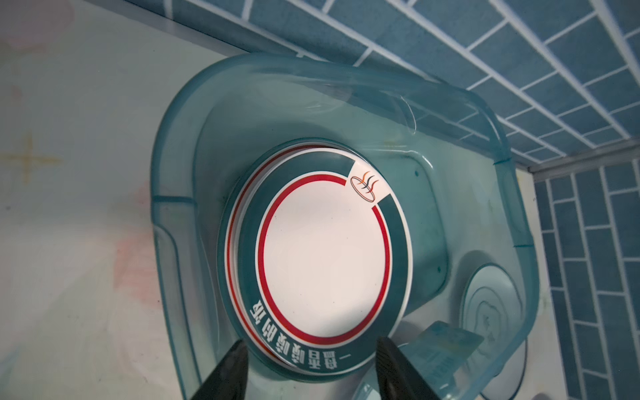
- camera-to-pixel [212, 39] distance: 22 cm
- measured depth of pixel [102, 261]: 15 cm
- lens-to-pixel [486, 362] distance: 20 cm
